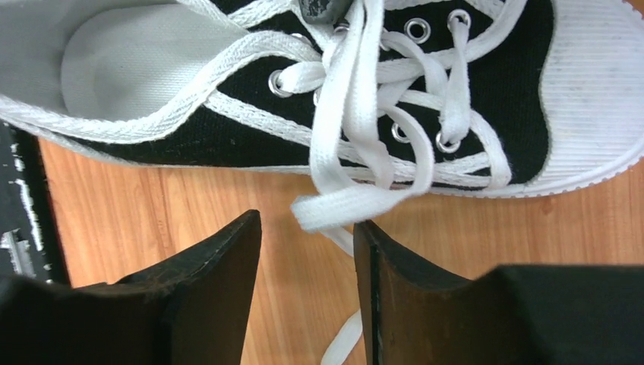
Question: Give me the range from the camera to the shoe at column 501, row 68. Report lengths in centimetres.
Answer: Its depth is about 11 cm.

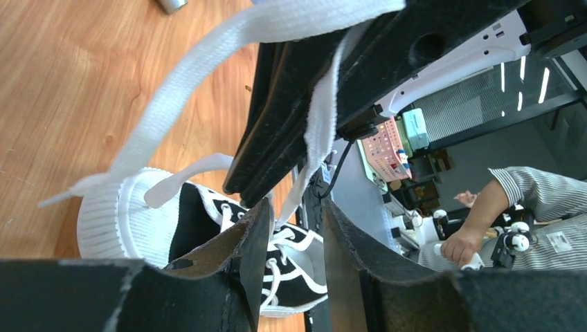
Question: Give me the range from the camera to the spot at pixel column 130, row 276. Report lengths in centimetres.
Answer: Its depth is about 3 cm.

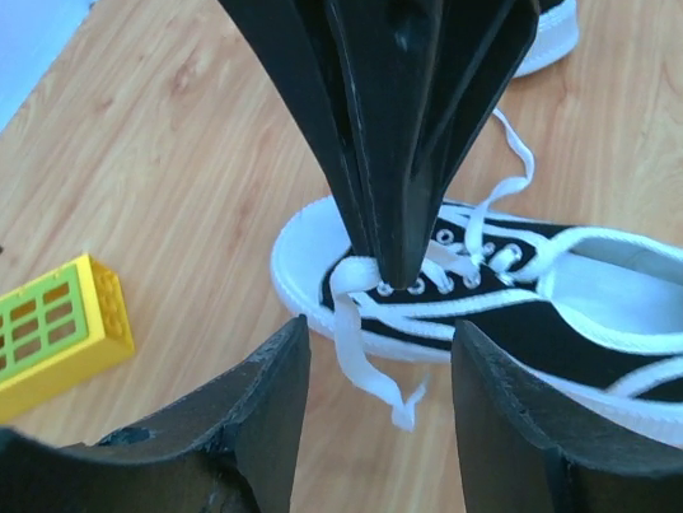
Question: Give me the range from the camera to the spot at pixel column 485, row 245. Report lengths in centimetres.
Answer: Its depth is about 26 cm.

